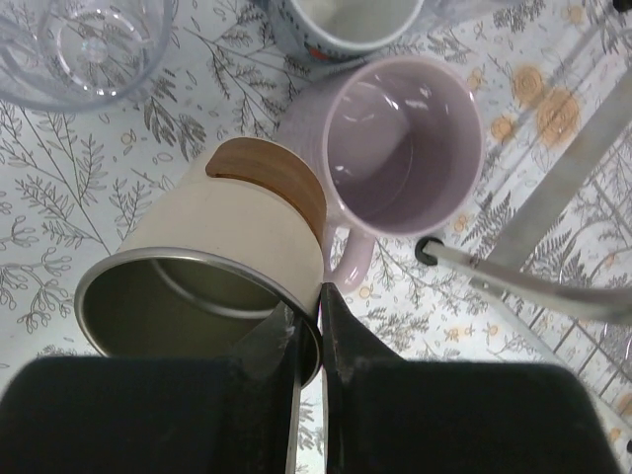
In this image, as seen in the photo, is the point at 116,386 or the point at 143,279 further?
the point at 143,279

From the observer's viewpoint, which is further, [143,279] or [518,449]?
[143,279]

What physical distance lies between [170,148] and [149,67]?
47 millimetres

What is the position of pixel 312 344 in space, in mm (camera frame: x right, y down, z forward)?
(-2, 32, 120)

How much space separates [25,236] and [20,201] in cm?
2.0

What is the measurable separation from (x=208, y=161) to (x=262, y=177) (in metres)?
0.022

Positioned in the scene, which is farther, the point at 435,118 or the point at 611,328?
the point at 611,328

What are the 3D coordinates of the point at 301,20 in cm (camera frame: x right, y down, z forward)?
(-0.7, -9.5, 16.2)

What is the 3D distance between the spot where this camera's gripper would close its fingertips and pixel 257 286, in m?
0.025

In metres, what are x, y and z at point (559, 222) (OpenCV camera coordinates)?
(0.212, -0.017, 0.334)

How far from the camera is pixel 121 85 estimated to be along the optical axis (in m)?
0.221

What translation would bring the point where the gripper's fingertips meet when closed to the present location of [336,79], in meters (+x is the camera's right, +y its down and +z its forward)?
(0.013, -0.099, 0.039)

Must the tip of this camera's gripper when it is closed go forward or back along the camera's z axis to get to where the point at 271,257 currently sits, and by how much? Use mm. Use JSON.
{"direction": "back", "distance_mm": 35}

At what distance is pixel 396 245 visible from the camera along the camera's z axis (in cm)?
29.4

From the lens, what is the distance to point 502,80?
292 mm

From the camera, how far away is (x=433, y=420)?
0.031 metres

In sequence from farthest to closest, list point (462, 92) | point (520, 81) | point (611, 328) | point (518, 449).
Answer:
point (611, 328) → point (520, 81) → point (462, 92) → point (518, 449)

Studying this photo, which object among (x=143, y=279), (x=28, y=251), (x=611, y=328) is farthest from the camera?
(x=611, y=328)

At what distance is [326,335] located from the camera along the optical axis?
9.3 cm

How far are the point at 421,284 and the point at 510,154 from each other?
128mm

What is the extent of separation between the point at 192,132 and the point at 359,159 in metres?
0.112

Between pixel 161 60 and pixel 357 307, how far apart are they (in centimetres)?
21.2

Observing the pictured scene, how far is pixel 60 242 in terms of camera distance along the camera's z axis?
0.749ft

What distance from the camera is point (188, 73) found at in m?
0.230

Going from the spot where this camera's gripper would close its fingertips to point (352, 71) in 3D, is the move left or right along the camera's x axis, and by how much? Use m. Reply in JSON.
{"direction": "right", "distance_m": 0.019}

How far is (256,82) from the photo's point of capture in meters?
0.242

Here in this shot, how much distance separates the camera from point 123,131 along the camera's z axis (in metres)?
0.226
